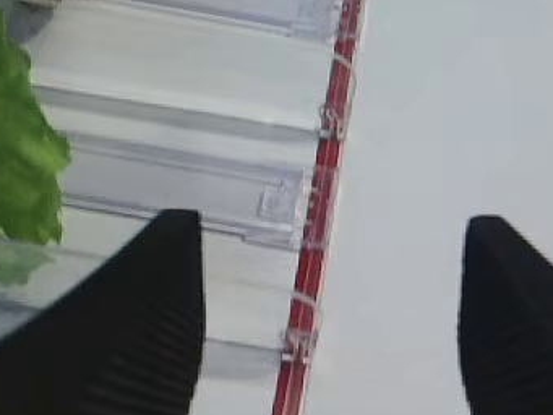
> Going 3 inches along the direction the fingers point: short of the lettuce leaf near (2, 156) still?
yep
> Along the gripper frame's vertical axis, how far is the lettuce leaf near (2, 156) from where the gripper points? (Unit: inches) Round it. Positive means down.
2
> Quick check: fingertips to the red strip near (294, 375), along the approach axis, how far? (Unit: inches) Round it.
6
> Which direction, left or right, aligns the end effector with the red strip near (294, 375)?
left
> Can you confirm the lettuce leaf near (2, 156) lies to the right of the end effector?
nope
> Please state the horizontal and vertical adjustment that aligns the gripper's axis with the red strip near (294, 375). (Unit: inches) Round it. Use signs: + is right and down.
(-1, 6)
